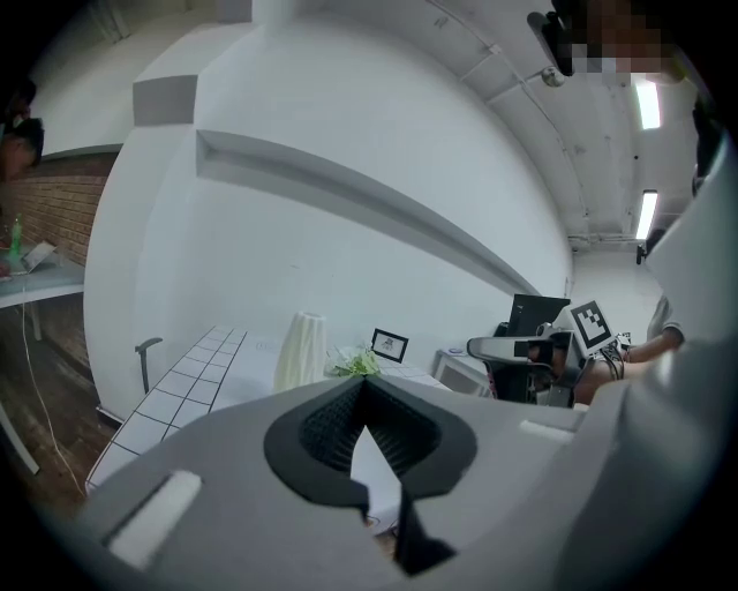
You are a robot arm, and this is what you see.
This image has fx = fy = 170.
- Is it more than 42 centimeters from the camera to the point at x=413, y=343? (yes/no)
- Yes.
